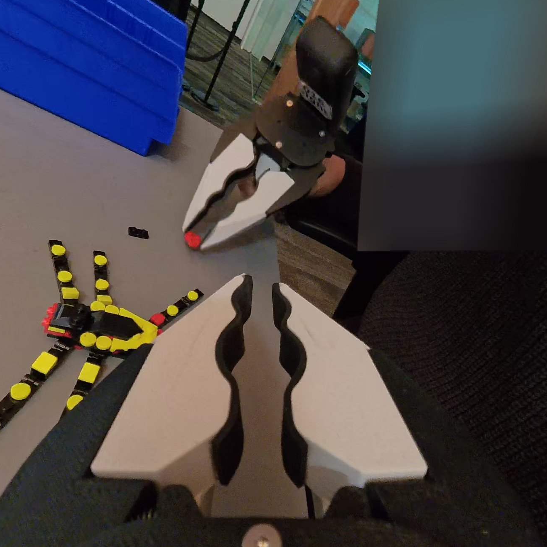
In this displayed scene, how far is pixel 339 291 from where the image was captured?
202.1 cm

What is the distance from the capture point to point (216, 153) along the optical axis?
31.5 centimetres

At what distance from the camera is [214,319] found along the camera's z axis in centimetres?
10.5

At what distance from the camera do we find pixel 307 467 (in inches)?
2.67

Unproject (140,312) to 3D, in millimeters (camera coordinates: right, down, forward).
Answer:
(-95, 29, 239)

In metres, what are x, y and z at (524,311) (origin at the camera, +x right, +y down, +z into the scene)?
(0.134, 0.021, 0.182)

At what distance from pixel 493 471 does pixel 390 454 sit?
0.063 ft

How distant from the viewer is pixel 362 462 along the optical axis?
0.203ft

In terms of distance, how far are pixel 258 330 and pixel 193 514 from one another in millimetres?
240

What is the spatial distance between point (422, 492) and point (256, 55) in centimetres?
625.5

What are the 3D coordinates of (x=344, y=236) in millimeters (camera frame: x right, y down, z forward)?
(87, -43, 433)

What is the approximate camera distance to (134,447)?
64mm

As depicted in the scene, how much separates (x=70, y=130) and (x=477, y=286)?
39.0cm

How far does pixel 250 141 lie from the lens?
0.32m

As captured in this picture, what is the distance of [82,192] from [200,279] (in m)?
0.12

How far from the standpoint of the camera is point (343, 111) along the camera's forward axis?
0.31 metres

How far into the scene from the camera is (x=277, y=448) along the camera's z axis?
0.710 ft
